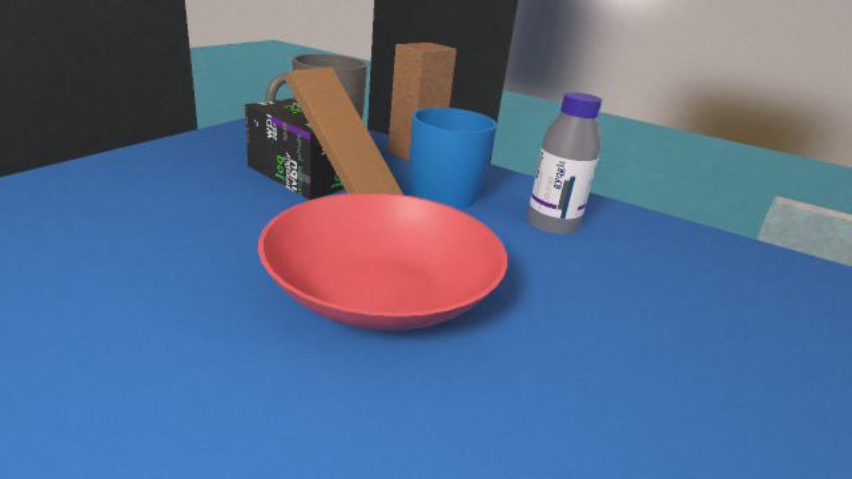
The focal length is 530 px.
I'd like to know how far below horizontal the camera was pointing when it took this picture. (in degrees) 28°
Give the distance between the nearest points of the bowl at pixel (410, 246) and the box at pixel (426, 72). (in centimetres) 17.1 centimeters
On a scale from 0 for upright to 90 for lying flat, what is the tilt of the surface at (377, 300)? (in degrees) 90°
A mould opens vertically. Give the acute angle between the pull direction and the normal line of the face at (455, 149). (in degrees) 88°
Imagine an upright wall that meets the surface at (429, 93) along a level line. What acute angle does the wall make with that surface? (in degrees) 0°
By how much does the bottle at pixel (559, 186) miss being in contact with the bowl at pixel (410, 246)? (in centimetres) 9.6 centimeters
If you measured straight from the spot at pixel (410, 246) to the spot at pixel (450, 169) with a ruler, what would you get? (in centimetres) 9.7 centimeters
